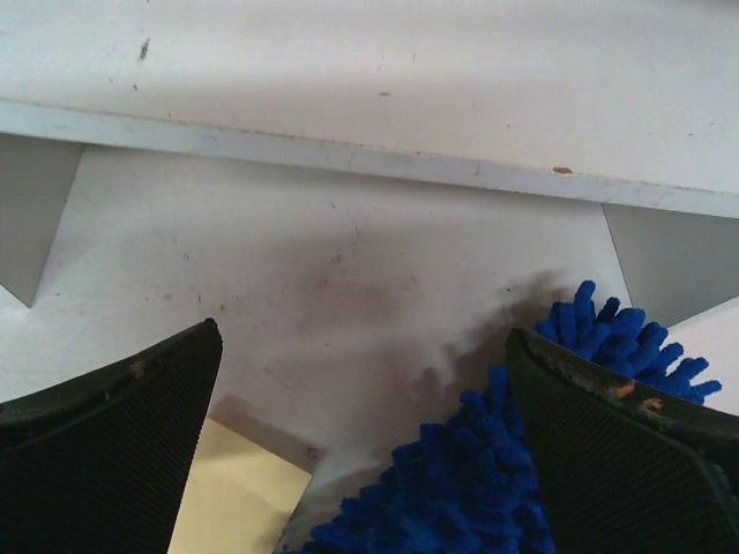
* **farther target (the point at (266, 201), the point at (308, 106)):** The point at (266, 201).
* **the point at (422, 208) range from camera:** 270 millimeters.
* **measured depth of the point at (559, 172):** 129 millimeters.
